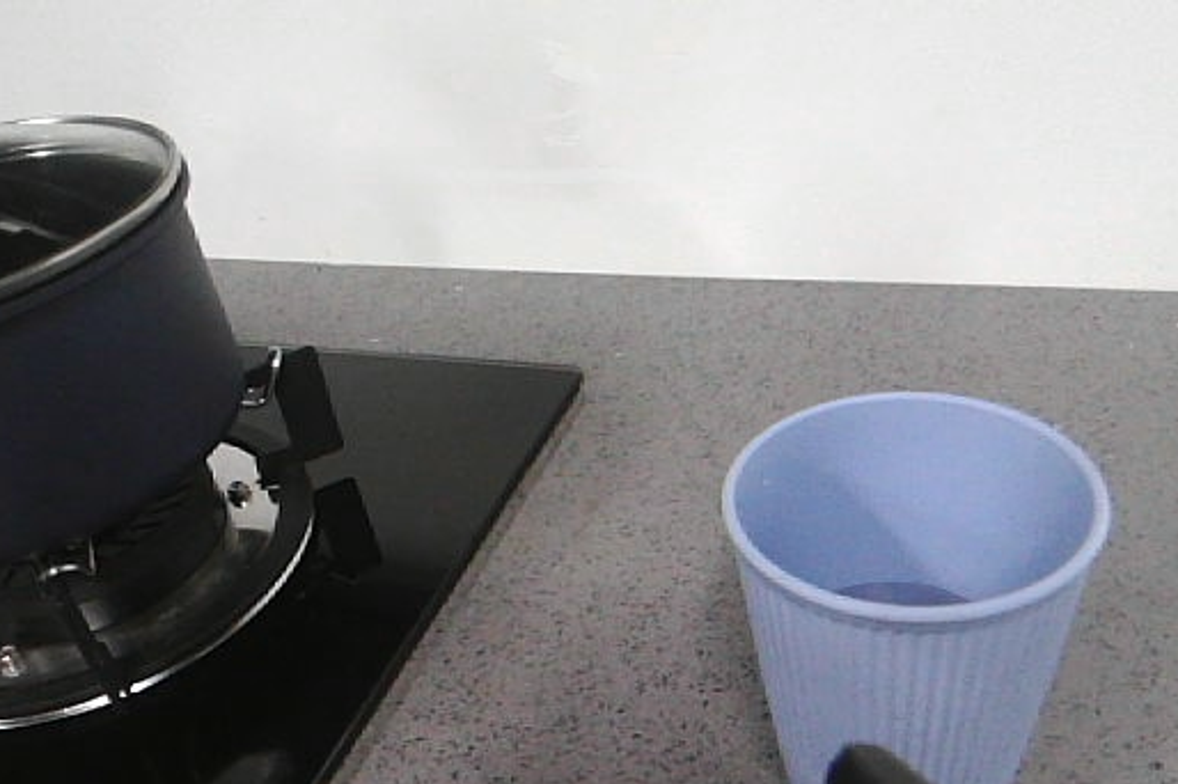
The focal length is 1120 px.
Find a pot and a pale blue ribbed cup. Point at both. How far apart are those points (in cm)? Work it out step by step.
Pot: pixel (35, 361), depth ≈ 32.0 cm
Pale blue ribbed cup: pixel (920, 532), depth ≈ 30.0 cm
Gap in the image plane ≈ 24.9 cm
Depth gap = 32.0 − 30.0 = 2.0 cm
Distance = √(gap in the image plane² + depth gap²) = √(24.9² + 2.0²) = 25.0 cm
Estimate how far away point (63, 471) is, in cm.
33.9
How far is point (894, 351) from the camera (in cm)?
49.4
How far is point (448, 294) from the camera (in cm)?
60.6
